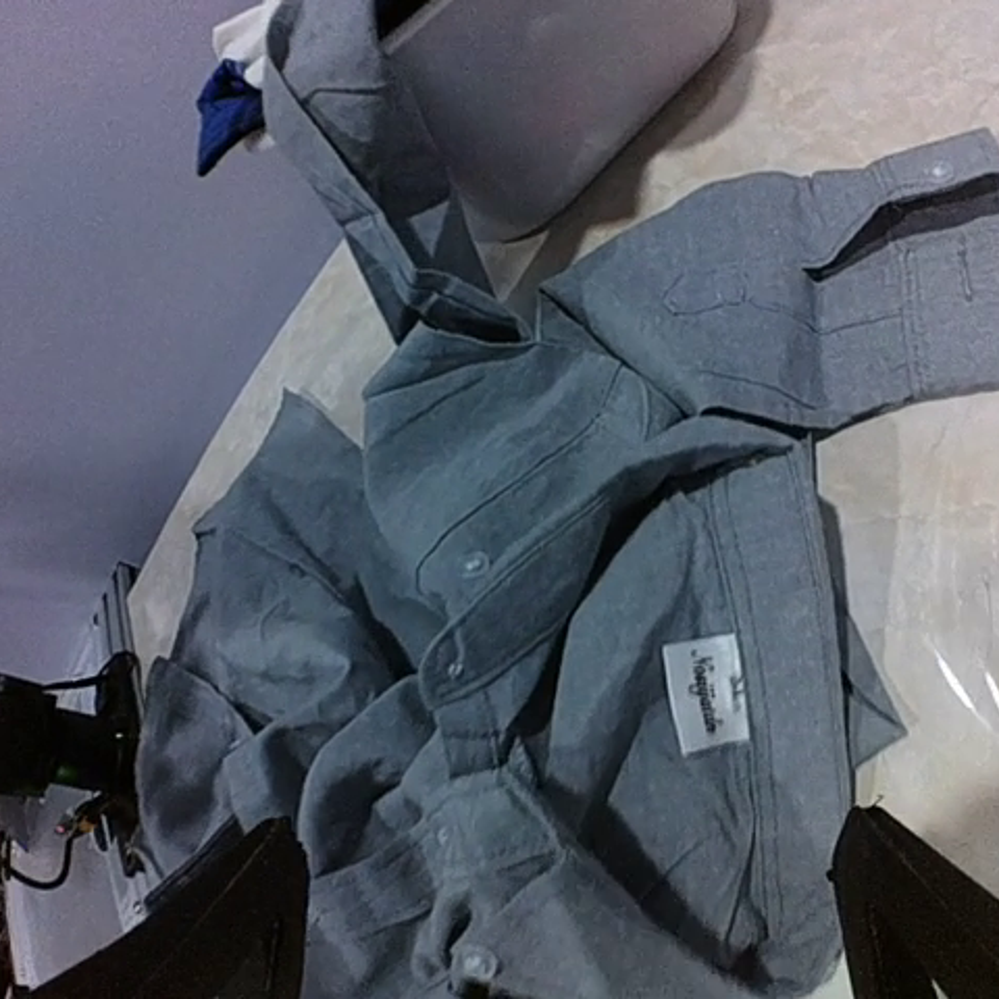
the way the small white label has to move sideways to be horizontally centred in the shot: left.
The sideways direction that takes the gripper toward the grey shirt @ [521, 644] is left.
